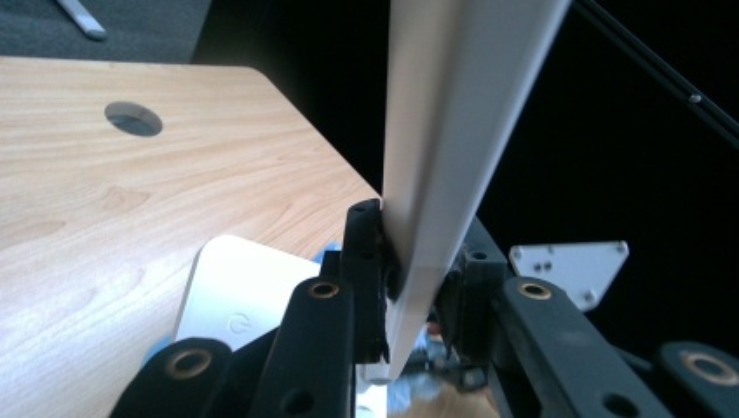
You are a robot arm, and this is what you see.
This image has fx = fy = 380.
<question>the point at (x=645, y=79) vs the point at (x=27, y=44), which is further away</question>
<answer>The farther one is the point at (x=27, y=44).</answer>
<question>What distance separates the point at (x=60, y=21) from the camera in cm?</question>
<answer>128.3 centimetres or so.</answer>
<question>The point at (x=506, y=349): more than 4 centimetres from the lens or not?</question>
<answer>Yes</answer>
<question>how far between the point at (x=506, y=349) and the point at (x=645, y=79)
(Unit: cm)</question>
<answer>Best guess: 99.4 centimetres.</answer>
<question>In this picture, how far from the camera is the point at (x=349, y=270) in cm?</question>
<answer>I'd say 8.1 centimetres.</answer>
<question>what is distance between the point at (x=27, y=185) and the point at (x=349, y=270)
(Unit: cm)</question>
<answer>approx 30.9 centimetres</answer>
